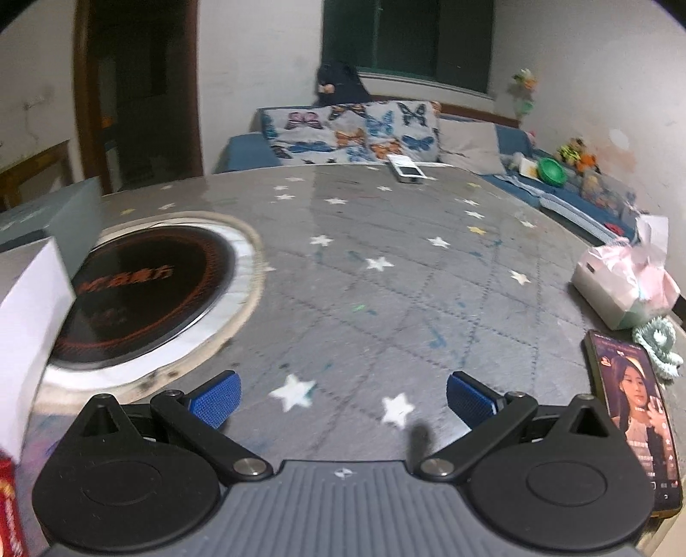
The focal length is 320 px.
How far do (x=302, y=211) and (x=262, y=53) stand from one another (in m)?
1.85

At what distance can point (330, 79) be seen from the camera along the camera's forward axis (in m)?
1.65

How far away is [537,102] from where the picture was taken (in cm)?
220.0

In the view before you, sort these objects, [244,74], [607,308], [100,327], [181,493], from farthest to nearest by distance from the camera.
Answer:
[244,74] → [607,308] → [100,327] → [181,493]

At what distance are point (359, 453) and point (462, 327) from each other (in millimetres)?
127

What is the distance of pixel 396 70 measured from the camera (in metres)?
2.43

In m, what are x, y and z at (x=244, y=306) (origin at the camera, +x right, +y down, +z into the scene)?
(-0.076, 0.007, 0.238)

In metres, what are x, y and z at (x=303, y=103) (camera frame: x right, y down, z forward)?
(-0.259, -1.266, 1.804)

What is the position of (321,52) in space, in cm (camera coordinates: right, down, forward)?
(-14.0, -158.0, 162.6)

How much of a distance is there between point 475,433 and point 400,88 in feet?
9.83

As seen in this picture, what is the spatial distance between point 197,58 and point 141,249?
73.71 inches

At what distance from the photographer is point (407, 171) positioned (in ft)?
1.76

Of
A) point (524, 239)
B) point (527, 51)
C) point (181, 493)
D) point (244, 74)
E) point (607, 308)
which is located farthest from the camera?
point (527, 51)

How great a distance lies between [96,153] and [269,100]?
4.067 feet

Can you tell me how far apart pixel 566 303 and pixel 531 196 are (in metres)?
1.99

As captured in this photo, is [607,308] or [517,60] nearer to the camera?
[607,308]

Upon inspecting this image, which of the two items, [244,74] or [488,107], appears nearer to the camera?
[244,74]

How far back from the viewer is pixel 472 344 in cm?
21.3

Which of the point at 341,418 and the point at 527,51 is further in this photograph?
the point at 527,51

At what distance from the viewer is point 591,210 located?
5.484ft

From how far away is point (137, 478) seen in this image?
44 millimetres

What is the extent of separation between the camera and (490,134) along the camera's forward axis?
80.81 inches

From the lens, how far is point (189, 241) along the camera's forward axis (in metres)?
0.33
